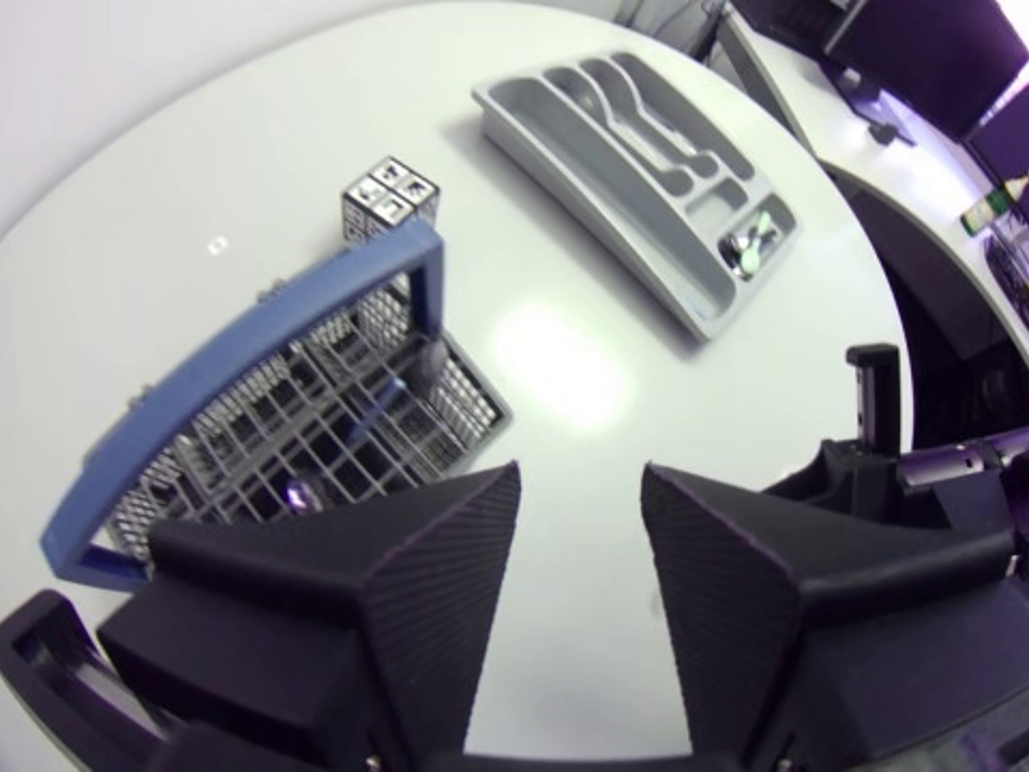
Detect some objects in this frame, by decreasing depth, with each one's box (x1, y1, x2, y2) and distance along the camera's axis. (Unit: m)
- gray cutlery tray: [474, 54, 797, 339]; 0.486 m
- black and white cube: [341, 157, 439, 244]; 0.355 m
- blue dishwasher cutlery basket: [41, 221, 508, 590]; 0.227 m

